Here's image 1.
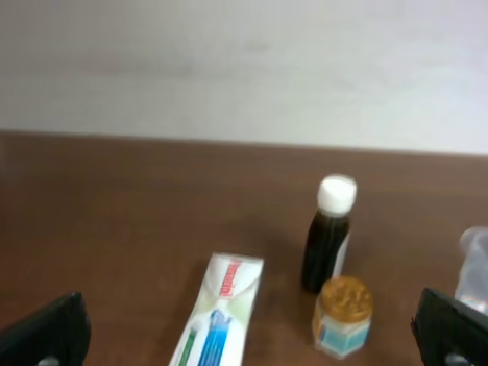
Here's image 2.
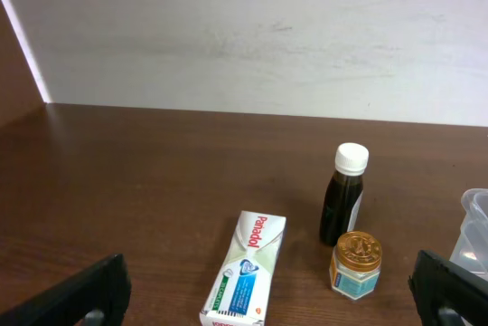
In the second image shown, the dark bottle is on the right.
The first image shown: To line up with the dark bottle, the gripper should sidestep right.
